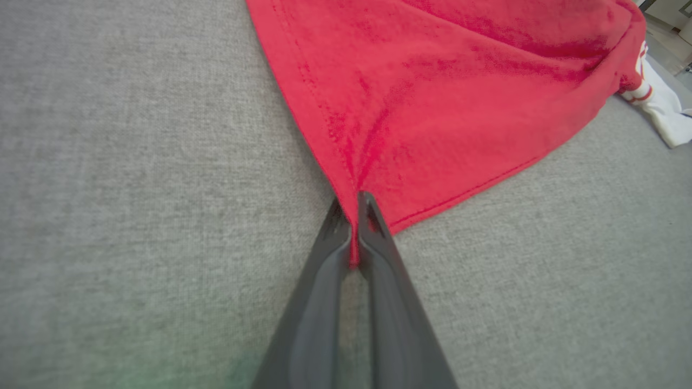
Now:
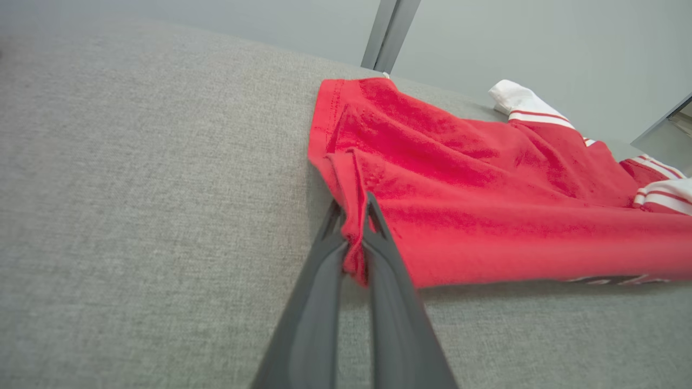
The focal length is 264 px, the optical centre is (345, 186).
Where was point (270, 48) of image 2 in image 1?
out of view
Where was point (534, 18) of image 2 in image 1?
out of view
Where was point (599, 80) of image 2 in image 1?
out of view
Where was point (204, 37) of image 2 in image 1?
out of view
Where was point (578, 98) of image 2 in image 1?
out of view
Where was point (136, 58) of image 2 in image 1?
out of view
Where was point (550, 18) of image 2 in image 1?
out of view
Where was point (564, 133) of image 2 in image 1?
out of view
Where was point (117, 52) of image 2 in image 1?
out of view
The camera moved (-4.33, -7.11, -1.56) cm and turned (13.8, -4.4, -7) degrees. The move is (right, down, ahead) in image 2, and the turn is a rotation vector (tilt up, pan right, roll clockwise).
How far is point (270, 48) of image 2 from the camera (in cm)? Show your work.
Match in image 1: out of view, so can't triangulate
Estimated depth: about 27.8 cm
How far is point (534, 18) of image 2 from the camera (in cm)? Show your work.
Match in image 1: out of view, so can't triangulate
Estimated depth: about 55.3 cm
